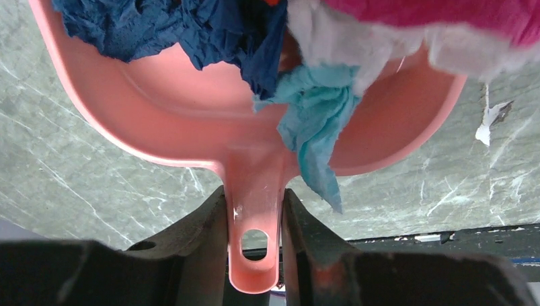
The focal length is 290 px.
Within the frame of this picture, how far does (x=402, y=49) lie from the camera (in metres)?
0.091

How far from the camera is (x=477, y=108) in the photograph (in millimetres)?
142

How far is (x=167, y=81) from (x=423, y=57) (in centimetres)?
10.8

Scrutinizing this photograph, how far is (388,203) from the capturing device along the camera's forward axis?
8.55 inches

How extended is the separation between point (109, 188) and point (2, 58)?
131 millimetres

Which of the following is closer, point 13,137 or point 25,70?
point 25,70

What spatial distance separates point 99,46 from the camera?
112 mm

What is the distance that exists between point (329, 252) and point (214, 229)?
3.9 centimetres

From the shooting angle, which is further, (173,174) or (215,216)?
(173,174)

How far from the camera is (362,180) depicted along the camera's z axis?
7.86 inches

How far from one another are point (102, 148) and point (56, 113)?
0.037m

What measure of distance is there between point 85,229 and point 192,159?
0.312 m

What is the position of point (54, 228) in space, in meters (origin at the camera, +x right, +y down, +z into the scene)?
(-0.274, 0.096, 0.363)

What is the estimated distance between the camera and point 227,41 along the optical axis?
0.102 metres

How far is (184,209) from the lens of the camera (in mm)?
270

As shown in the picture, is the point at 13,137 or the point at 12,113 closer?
the point at 12,113

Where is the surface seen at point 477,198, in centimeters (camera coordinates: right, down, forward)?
(14.3, 3.2, 19.8)

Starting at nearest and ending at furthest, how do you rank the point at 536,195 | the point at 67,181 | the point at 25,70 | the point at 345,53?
the point at 345,53 < the point at 25,70 < the point at 536,195 < the point at 67,181

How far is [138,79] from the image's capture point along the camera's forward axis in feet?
0.427

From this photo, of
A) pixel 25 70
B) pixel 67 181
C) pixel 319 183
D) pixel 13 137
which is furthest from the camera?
pixel 67 181

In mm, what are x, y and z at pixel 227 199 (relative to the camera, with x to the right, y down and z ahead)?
(-18, 19, 121)

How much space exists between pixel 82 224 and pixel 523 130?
40.9cm

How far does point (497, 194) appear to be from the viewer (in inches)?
7.52
